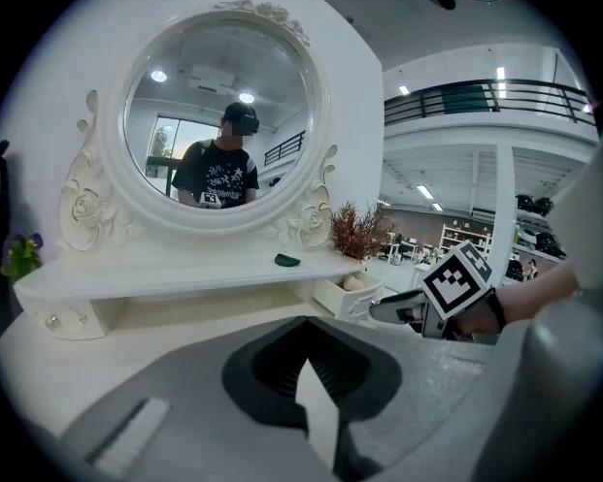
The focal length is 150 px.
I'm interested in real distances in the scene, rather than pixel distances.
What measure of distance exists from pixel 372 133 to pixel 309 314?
29.37 inches

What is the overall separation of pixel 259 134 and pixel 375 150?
1.744ft

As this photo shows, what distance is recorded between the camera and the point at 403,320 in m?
0.183

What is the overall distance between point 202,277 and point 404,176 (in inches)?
174.00

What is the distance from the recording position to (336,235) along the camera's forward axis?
0.454m

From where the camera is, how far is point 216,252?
0.277m

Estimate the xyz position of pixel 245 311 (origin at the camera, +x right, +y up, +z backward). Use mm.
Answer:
(-111, -140, -261)

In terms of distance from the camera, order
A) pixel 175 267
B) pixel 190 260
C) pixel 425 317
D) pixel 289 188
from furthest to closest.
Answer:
1. pixel 289 188
2. pixel 190 260
3. pixel 175 267
4. pixel 425 317

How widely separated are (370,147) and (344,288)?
0.589 metres

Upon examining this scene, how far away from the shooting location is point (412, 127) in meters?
1.530

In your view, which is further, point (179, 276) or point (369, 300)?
point (369, 300)

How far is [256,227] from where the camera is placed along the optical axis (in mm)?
316

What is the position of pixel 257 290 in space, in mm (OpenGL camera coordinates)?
(-108, -122, -342)

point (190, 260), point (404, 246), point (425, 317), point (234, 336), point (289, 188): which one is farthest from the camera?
point (404, 246)

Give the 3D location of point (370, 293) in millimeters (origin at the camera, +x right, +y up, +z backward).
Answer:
(136, -104, -263)

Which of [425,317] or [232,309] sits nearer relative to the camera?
[425,317]

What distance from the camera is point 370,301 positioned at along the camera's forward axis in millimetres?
269

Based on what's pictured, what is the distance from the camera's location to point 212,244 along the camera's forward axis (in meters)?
0.269

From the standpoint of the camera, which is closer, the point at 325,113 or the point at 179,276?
the point at 179,276

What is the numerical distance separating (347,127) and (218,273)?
57.9 cm

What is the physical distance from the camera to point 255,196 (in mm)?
313

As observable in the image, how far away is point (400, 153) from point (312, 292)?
297.6 centimetres

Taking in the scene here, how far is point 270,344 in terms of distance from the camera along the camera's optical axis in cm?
6.6
